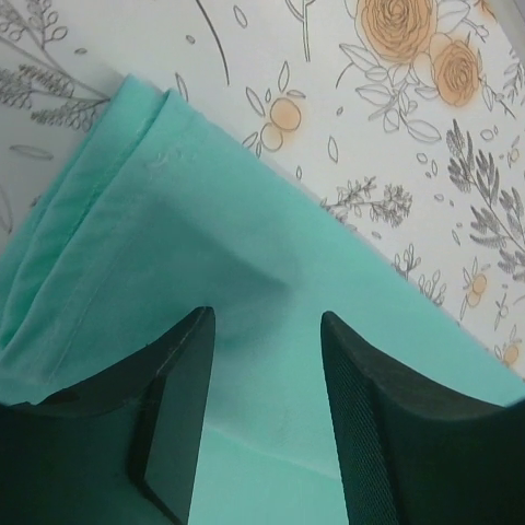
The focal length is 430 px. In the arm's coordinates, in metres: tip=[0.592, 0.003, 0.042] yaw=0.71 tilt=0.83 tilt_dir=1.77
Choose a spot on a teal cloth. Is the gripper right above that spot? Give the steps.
Teal cloth: at (163, 221)
Going straight down, the gripper lands at: (244, 306)
Gap right in the picture ≈ -0.030 m
Gap up in the picture ≈ 0.034 m
Picture right, in the arm's axes = (cos(yaw), sin(yaw)) = (cos(0.71), sin(0.71)) = (0.758, 0.652)
Picture up, in the arm's axes = (-sin(yaw), cos(yaw)) = (-0.652, 0.758)
Move = gap right × picture right + gap up × picture up = -0.030 × (0.758, 0.652) + 0.034 × (-0.652, 0.758) = (-0.045, 0.006) m
New position = tip + move = (0.592, 0.003) + (-0.045, 0.006) = (0.547, 0.009) m
Distance to move = √((-0.045)² + 0.006²) = 0.045 m
Lined up (within 0.02 m)? 0.045 ≥ 0.02, so no
